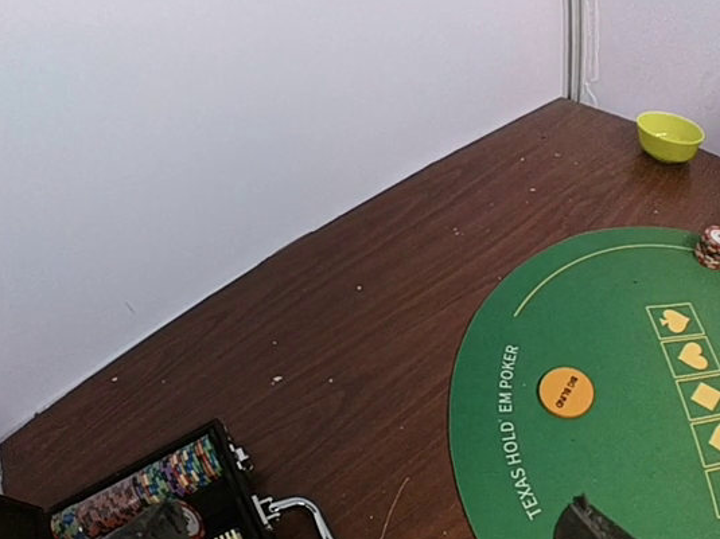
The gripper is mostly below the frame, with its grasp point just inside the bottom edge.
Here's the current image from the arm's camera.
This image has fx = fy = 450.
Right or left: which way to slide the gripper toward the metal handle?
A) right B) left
B
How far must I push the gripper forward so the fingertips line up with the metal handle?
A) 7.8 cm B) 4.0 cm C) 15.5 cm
C
